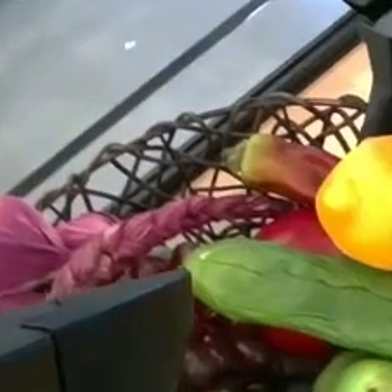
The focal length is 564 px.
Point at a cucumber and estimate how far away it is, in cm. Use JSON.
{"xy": [339, 304], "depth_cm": 22.8}
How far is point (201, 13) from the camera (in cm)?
190.5
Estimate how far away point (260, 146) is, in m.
0.30
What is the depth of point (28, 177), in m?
1.64
